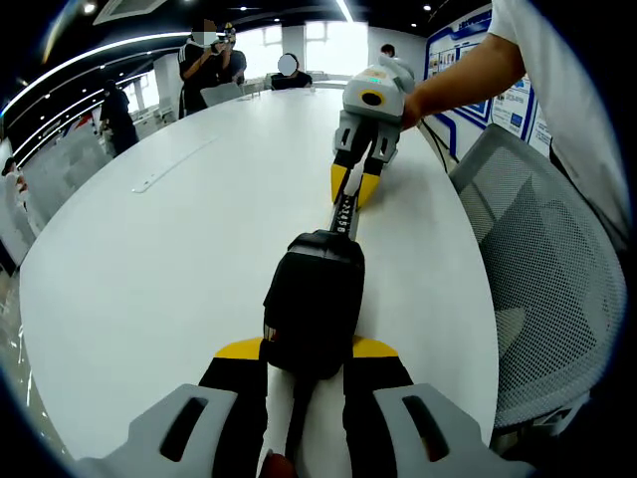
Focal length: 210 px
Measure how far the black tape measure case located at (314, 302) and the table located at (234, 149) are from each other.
17.3 inches or so.
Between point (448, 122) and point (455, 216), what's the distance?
About 119.0 inches, straight-line.
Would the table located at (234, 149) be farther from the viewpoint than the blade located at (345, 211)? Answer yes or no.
Yes
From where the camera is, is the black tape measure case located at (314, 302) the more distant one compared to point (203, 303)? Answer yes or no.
No
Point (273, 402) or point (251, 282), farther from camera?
Point (251, 282), it's more distant.
